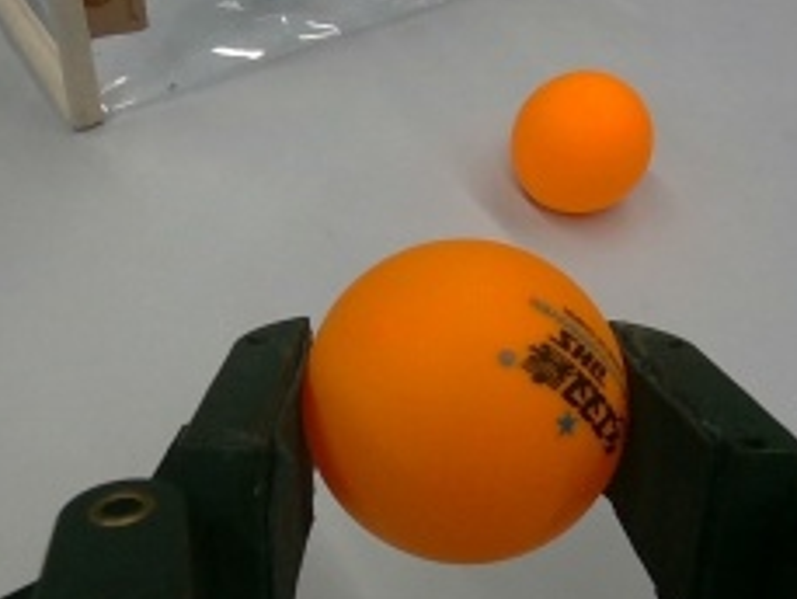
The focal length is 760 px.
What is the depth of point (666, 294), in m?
0.212
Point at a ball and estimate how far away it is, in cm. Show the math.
Pixel: (582, 120)
Edge pixels: (582, 71), (582, 214)
Size in the image = 214 - 71 = 143 px
True size ≈ 3.9 cm
Distance = focal length × true size / size in the image = 760 × 3.9 / 143 = 20.7 cm
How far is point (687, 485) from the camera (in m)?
0.075
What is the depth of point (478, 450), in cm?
6.6
